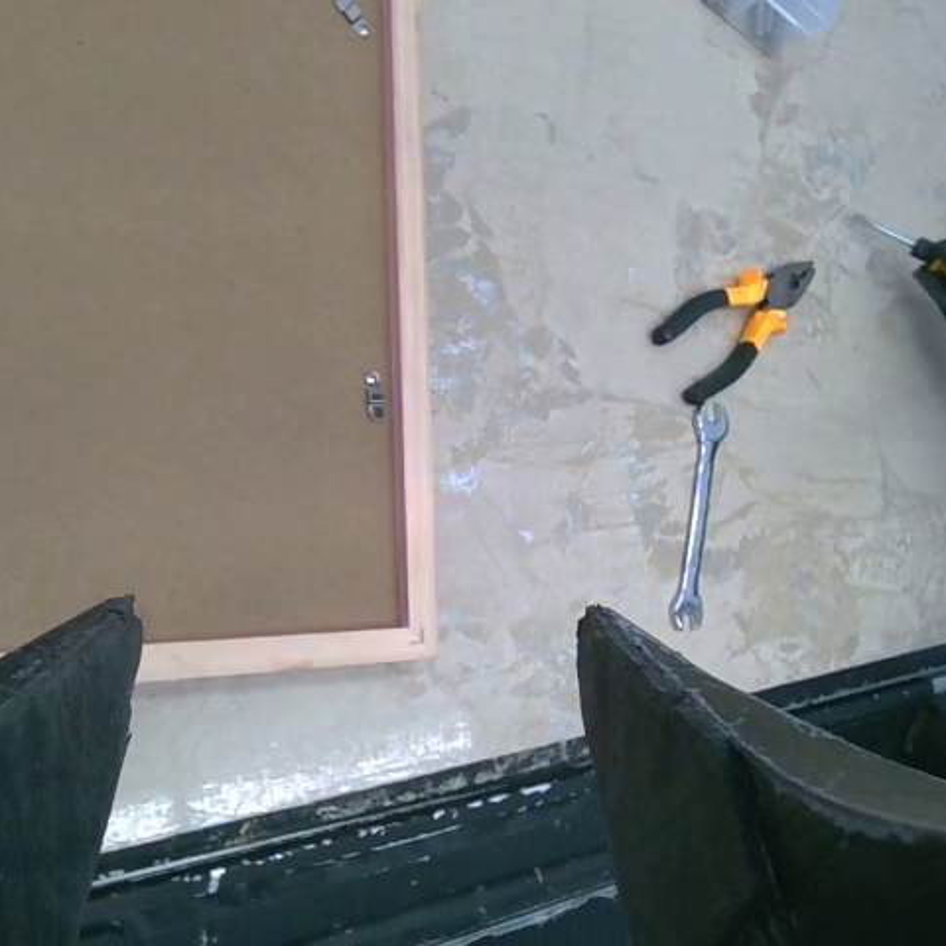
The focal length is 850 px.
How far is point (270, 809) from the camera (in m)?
0.373
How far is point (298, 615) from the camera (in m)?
0.382
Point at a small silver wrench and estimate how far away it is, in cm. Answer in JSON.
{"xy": [708, 418], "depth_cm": 50.4}
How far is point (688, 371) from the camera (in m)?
0.502
